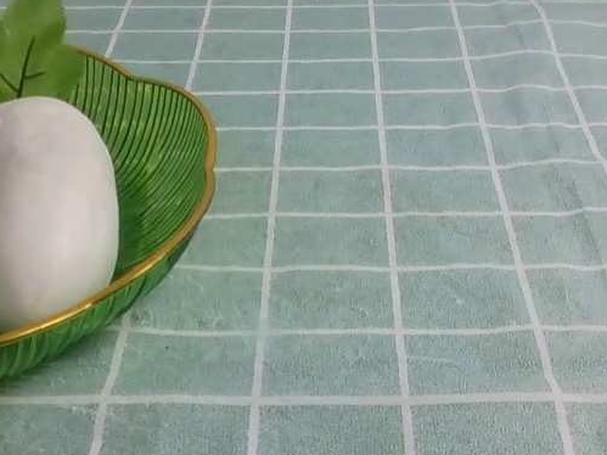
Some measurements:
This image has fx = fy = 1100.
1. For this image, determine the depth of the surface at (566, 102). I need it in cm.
53.5 cm
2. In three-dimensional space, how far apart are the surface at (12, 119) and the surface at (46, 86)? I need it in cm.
6.9 cm
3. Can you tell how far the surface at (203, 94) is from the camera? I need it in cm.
55.4 cm
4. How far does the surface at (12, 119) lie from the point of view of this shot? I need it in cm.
40.4 cm
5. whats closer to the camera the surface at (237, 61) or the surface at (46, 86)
The surface at (46, 86)
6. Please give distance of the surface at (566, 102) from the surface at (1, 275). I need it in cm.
29.9 cm
